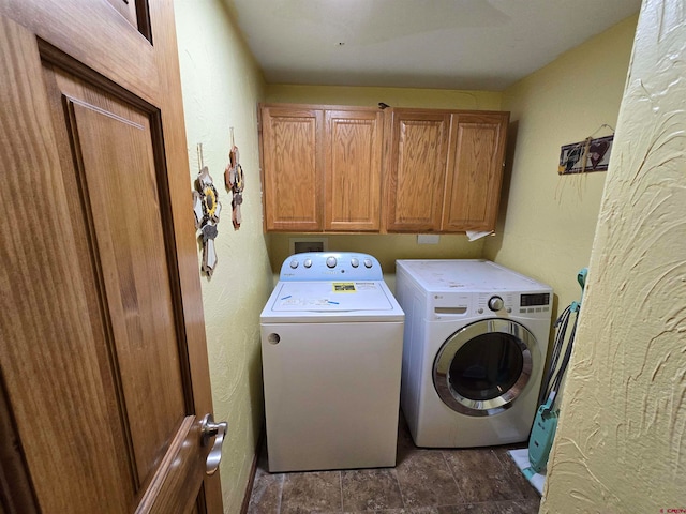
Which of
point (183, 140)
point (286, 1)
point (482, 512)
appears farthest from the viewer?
point (482, 512)

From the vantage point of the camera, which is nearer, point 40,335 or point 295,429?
point 40,335

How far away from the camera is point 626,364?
1.60 feet

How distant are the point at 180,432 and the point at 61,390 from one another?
0.33 metres

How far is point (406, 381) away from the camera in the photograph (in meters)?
1.82

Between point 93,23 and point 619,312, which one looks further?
point 619,312

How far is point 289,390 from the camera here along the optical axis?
1420mm

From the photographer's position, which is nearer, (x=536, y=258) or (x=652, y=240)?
(x=652, y=240)

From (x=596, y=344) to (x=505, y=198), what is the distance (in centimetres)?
166

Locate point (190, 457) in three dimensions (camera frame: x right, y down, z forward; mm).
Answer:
(-307, 404, 574)

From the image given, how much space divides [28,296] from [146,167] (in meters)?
0.28

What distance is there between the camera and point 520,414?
1.67m

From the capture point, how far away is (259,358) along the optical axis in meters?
1.74

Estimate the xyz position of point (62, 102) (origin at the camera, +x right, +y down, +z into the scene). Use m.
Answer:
(-0.30, -0.17, 0.31)

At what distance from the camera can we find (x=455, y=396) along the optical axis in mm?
1585

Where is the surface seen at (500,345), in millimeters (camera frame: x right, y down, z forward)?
(897, 505, 1632)

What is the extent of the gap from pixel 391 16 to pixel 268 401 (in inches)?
72.5

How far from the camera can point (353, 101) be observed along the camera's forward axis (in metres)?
1.96

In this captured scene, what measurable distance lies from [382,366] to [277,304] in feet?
2.01

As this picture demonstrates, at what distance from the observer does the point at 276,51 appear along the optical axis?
4.93 ft

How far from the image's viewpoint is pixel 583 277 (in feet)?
4.14

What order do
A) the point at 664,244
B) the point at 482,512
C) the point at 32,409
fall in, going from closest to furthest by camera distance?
1. the point at 32,409
2. the point at 664,244
3. the point at 482,512

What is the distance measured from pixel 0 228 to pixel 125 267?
179mm
